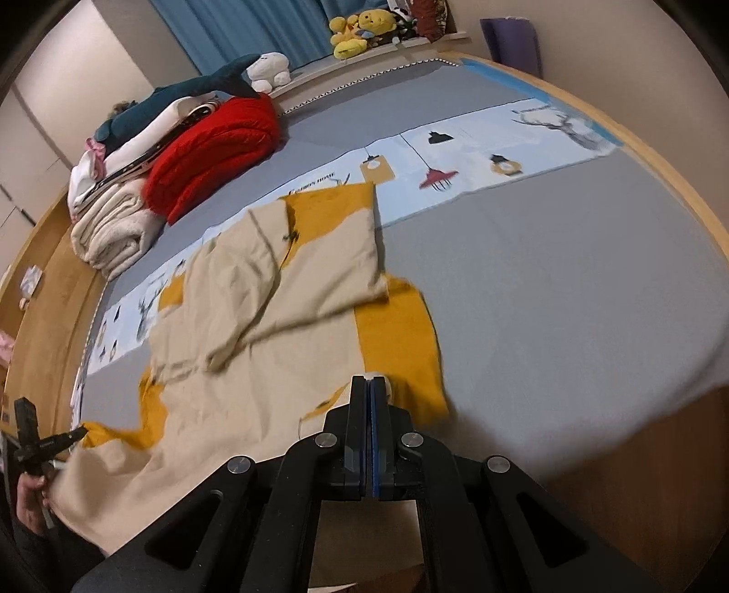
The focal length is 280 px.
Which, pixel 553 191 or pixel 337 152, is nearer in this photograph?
pixel 553 191

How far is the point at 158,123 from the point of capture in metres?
0.656

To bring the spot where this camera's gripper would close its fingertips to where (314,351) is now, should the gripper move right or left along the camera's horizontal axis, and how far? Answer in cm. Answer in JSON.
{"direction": "left", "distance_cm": 6.8}

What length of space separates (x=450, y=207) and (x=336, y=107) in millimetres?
818

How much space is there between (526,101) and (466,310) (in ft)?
2.207

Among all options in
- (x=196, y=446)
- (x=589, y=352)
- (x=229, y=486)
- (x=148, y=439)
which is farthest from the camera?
(x=148, y=439)

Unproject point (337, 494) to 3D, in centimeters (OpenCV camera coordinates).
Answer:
(-0.8, 5.1, 6.4)

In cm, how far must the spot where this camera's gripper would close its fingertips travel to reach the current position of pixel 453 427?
18.7

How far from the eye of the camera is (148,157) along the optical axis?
0.741 m

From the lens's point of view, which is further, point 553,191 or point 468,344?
point 553,191

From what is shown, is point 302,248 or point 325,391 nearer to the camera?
point 325,391

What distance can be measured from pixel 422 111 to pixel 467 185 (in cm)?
39.7

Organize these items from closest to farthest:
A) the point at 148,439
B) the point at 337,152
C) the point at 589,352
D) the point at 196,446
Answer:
the point at 589,352
the point at 196,446
the point at 148,439
the point at 337,152

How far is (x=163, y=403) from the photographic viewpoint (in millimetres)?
430

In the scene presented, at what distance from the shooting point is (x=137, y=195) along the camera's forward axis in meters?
0.790

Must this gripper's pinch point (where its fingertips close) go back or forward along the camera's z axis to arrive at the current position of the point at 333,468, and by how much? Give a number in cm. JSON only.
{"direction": "back", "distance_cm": 5.8}

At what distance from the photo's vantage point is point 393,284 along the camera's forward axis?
35.8 cm

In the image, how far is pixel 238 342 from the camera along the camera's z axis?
0.401 m

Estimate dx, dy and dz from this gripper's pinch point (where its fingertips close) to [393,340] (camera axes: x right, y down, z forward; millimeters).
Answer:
(31, 0, 195)

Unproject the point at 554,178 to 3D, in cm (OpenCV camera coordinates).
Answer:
(33.3, -23.0, 37.2)

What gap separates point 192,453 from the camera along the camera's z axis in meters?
0.338

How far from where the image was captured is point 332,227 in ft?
1.484

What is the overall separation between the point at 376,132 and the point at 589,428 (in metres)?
0.776

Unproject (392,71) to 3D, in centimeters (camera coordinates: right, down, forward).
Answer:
(13.0, -112.2, 97.2)

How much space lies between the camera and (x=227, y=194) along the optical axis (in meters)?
0.814

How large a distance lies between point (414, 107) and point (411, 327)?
28.28 inches

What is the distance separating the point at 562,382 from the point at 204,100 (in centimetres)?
136.1
